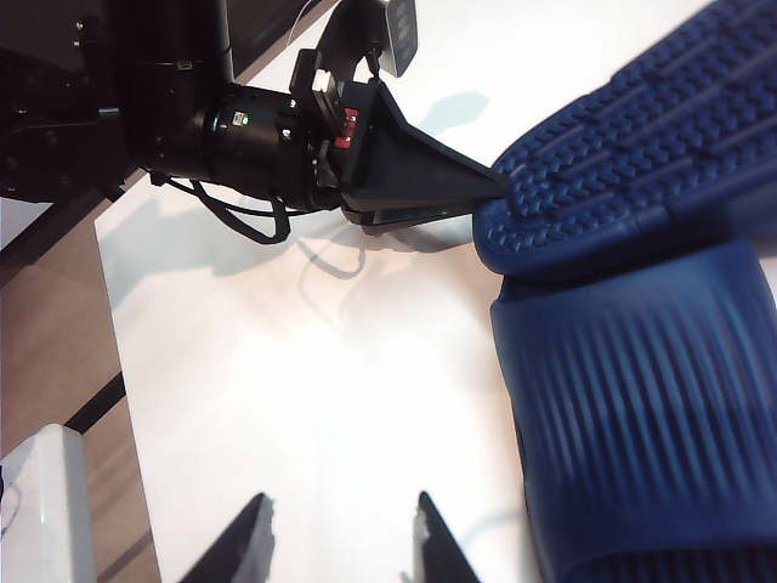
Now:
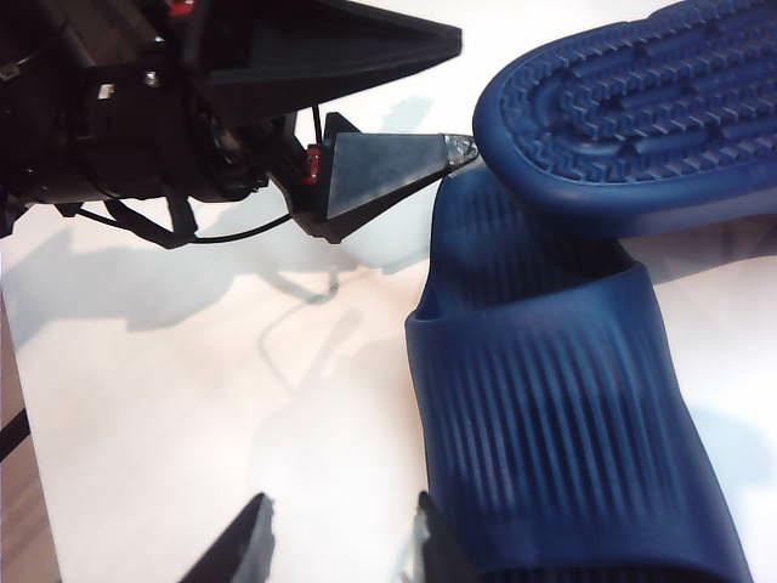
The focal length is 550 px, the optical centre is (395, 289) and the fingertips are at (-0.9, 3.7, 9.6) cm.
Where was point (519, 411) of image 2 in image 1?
[626, 391]
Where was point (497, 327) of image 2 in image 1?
[598, 305]
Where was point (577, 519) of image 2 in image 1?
[695, 499]
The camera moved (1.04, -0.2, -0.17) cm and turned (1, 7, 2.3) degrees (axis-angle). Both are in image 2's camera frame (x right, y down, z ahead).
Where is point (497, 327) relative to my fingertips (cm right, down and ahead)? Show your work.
Match in image 1: (598, 305)
Lens distortion: small
Corrected for the turn = (598, 305) rotated by (-1, -7, -2.3) degrees = (525, 307)
Parallax in x = 525 - 497 = 28 px
Pixels from centre = 525 - 395 = 130 px
Depth = (focal length * move right - pixels from centre * move ahead) / parallax = (550 * 1.04 - 130 * (-0.17)) / 28 = (572 - (-22.1)) / 28 = 594.1 / 28 = 21.2 cm
Right of the camera = (x - centre x) * depth / focal length = (497 - 395) * 21.2 / 550 = 3.9 cm
Down from the camera = (y - centre y) * depth / focal length = (327 - 289) * 21.2 / 550 = 1.5 cm
Offset = (right, down, depth) - fingertips = (3.9, 1.5, 21.2) - (-0.9, 3.7, 9.6) = (4.8, -2.2, 11.6) cm
Is that point where the fingertips would close? no
